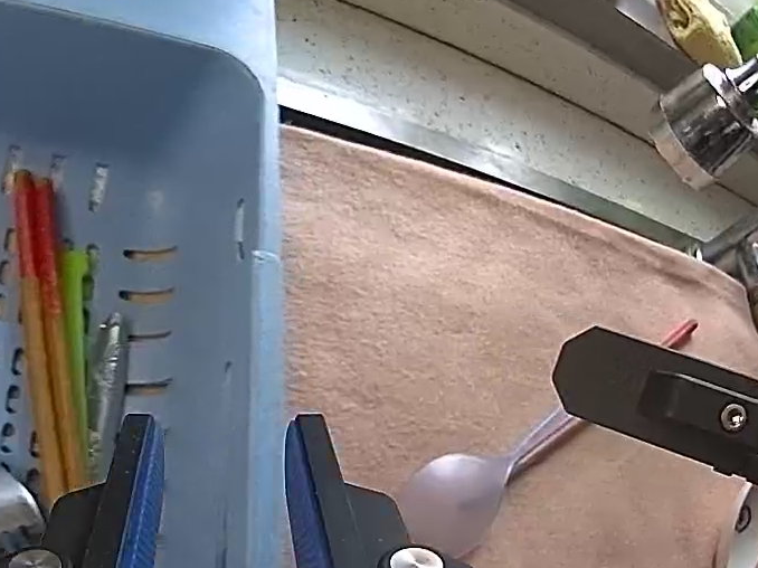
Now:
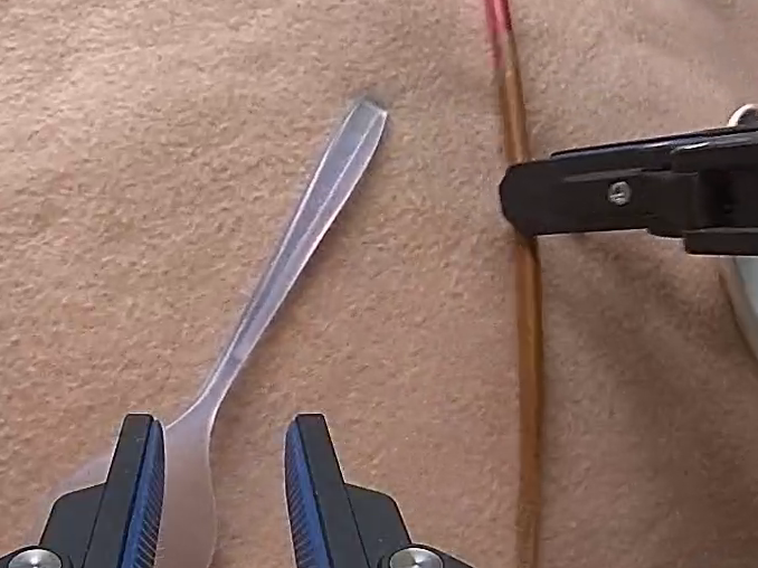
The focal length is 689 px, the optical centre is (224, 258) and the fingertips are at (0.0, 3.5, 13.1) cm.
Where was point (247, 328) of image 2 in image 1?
[527, 443]
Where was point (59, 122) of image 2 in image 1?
[478, 285]
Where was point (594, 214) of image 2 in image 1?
[689, 429]
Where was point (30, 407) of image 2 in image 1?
[428, 415]
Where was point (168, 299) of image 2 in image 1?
[500, 404]
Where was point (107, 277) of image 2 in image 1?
[480, 376]
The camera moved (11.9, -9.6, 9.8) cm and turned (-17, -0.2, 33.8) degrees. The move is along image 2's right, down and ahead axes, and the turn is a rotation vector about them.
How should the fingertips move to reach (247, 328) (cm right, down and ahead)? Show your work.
Match in image 1: (527, 443)
Lens distortion: large, but it mostly cancels out here
Without the rotation = (527, 443) rotated by (17, 0.2, -33.8) degrees = (524, 46)
Disparity in y = 46 - 328 = -282 px
Pixels from centre = 46 - 258 = -212 px
Depth = (focal length * move down - pixels from centre * move ahead) / disparity = (689 * (-9.6) - (-212) * 9.8) / (-282) = (-6614.4 - (-2077.6)) / (-282) = -4536.8 / (-282) = 16.1 cm
Right of the camera = (x - centre x) * depth / focal length = (247 - 224) * 16.1 / 689 = 0.5 cm
Down from the camera = (y - centre y) * depth / focal length = (328 - 258) * 16.1 / 689 = 1.6 cm
From the fingertips = (right, down, depth) - fingertips = (0.5, 1.6, 16.1) - (0.0, 3.5, 13.1) = (0.5, -1.9, 3.0) cm
Between the fingers? no
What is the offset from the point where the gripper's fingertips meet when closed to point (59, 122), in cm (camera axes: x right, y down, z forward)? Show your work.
Match in image 1: (478, 285)
Lens distortion: too large to triangulate
Depth by eye: about 17.0 cm
Right of the camera: about -4.2 cm
Down from the camera: about -3.5 cm
From the fingertips = (right, down, depth) - fingertips = (-4.2, -3.5, 17.0) - (0.0, 3.5, 13.1) = (-4.2, -7.0, 3.9) cm
Between the fingers? no
